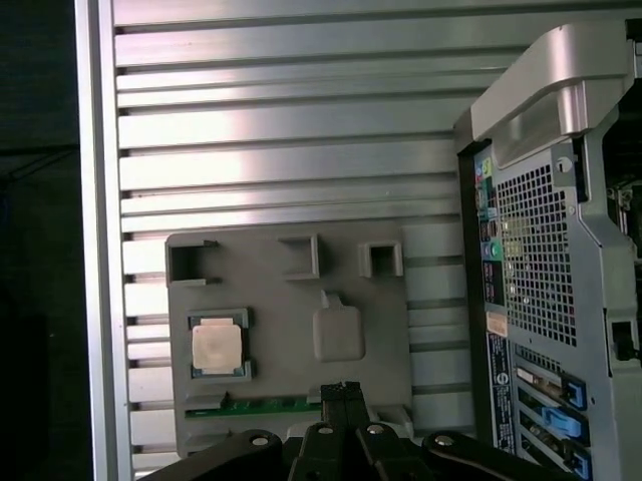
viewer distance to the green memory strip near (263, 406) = 34.7 centimetres.
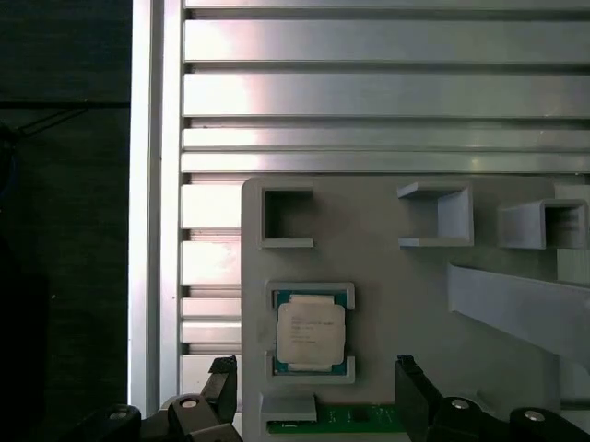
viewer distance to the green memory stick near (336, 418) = 23.0 centimetres.
